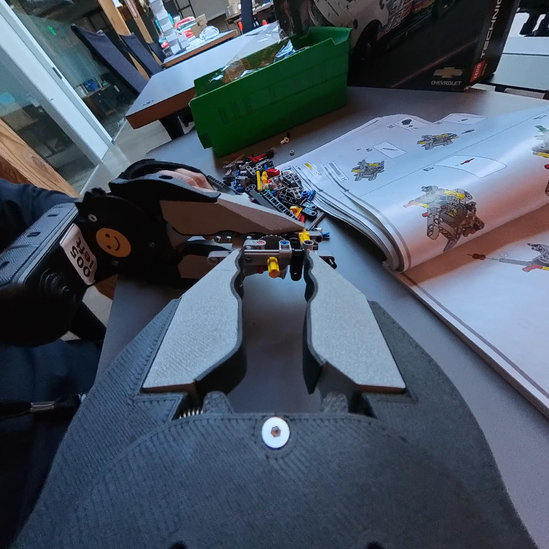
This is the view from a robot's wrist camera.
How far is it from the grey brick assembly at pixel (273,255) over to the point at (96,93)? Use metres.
6.330
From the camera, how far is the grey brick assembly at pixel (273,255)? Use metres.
0.149
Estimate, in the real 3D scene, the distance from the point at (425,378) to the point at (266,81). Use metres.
0.472
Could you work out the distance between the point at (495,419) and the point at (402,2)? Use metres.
0.543
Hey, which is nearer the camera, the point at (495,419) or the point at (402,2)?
point at (495,419)
